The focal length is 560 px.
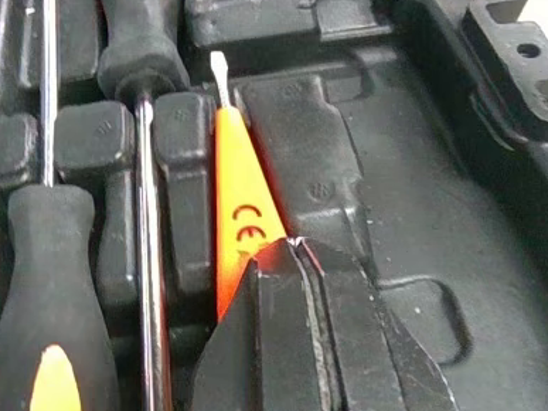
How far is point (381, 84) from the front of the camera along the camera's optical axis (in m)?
0.156

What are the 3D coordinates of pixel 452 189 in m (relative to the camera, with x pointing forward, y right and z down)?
(0.135, 0.042, -0.004)

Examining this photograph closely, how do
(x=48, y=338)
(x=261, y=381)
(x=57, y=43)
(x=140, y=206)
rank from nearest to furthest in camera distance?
(x=261, y=381) < (x=48, y=338) < (x=140, y=206) < (x=57, y=43)

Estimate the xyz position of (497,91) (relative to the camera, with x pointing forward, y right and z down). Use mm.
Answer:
(131, 51, -26)

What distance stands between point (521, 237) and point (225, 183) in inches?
2.62

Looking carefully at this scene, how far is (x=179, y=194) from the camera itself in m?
0.124

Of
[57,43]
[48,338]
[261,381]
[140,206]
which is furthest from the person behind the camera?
[57,43]

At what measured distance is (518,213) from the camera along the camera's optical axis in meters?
0.126

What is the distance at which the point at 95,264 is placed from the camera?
0.385 feet

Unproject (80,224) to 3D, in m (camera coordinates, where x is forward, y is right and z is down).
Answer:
(0.117, -0.041, 0.004)

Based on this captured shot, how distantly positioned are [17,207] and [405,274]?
0.279ft

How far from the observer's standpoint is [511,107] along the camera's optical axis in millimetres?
127

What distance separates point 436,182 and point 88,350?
0.088 metres

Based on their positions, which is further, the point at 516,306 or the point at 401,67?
the point at 401,67

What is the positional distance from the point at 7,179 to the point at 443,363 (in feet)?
0.337

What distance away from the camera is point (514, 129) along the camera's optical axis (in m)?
0.125

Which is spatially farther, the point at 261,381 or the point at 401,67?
the point at 401,67

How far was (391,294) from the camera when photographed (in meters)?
0.122

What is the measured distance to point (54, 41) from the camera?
15.8 centimetres

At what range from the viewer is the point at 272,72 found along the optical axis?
0.527ft

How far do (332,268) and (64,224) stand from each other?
0.208 feet

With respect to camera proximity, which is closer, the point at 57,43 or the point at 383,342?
the point at 383,342

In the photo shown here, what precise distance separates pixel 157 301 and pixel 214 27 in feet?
0.264
